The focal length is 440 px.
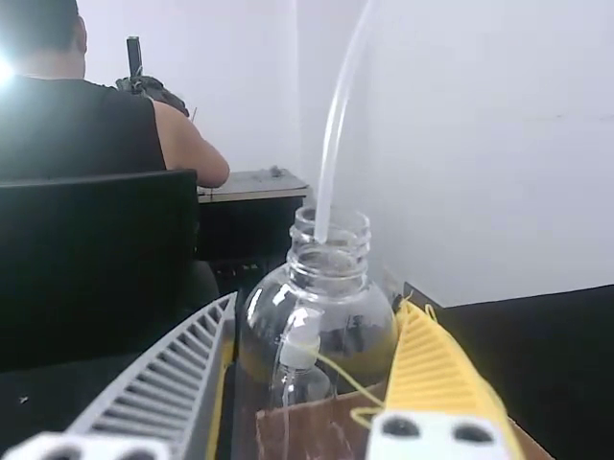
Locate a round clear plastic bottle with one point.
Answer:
[321, 322]

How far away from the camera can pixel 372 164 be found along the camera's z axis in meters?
1.52

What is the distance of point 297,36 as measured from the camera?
184.6 cm

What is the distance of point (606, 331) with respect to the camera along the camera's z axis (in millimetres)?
510

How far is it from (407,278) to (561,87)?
707 millimetres

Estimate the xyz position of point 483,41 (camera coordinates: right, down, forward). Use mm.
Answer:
(433, -423, 1013)

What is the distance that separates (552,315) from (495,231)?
51.2 cm

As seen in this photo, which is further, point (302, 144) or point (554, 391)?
point (302, 144)

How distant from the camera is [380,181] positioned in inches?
58.43

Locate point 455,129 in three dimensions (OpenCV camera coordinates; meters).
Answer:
(0.413, -0.245, 1.132)

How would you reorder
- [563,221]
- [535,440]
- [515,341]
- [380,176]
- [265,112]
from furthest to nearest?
[265,112]
[380,176]
[563,221]
[515,341]
[535,440]

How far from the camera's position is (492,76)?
3.286 feet

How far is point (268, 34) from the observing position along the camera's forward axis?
72.39 inches

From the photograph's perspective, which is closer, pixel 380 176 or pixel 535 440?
pixel 535 440

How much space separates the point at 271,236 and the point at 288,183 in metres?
0.22

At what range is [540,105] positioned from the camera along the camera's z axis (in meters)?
0.89

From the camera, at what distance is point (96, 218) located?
570 millimetres

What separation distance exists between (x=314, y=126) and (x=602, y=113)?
1.15 metres
